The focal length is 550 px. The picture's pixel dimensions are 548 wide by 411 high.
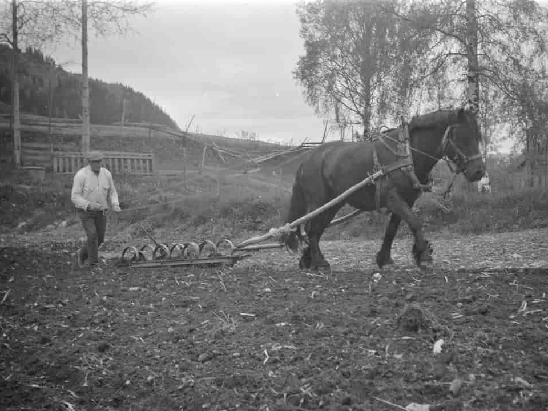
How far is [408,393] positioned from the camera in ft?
11.5

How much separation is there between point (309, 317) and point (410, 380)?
1462 mm

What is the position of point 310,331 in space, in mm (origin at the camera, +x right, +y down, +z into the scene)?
(304, 1061, 4592)

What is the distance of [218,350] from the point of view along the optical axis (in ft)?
14.7

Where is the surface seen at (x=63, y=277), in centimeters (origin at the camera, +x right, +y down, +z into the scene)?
(-319, 108, 831)

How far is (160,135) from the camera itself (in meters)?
29.5

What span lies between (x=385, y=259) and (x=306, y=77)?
1776 cm

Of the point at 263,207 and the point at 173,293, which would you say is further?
the point at 263,207

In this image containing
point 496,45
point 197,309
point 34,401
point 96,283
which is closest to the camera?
point 34,401

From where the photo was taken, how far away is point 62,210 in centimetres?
2008

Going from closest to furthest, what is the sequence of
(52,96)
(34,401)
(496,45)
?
1. (34,401)
2. (496,45)
3. (52,96)

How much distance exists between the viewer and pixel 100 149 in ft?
90.1

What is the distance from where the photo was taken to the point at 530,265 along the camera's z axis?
329 inches

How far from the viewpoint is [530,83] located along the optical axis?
1547 cm

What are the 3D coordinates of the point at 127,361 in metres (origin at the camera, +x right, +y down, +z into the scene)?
(-1.20, 1.28, 4.50)

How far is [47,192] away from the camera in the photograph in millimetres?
21004

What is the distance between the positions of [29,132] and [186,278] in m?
22.9

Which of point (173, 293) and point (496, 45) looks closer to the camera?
point (173, 293)

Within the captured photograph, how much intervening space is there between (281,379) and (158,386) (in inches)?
36.1

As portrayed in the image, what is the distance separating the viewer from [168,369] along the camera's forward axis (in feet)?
14.0

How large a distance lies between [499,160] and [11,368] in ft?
60.7

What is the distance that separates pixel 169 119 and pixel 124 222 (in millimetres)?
16661

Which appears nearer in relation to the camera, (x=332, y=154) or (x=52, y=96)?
(x=332, y=154)
